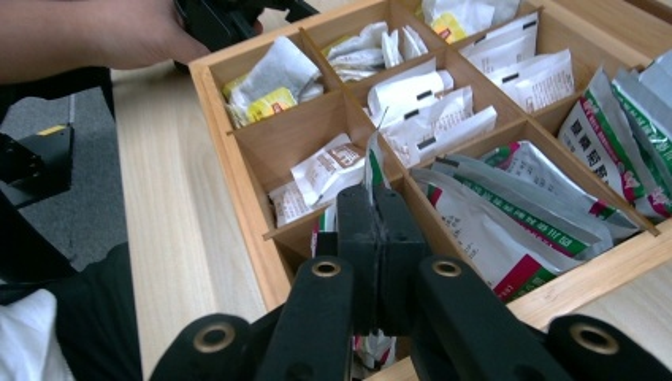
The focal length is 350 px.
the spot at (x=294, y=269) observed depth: 0.18 metres
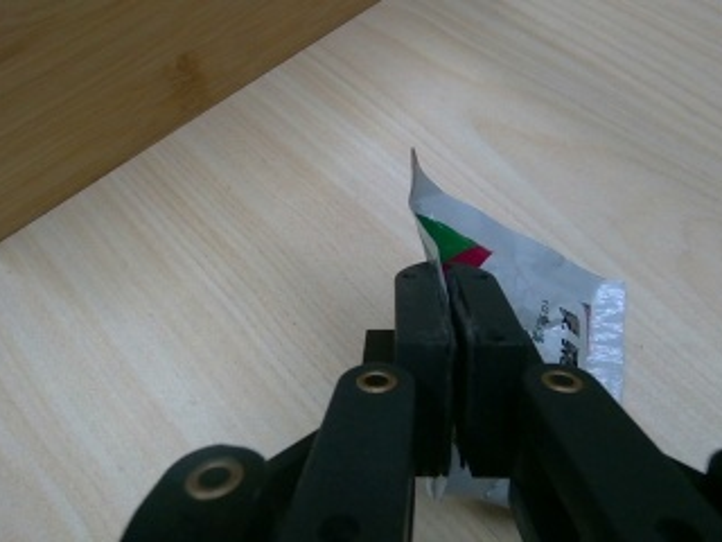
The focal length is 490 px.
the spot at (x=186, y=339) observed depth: 0.14 metres
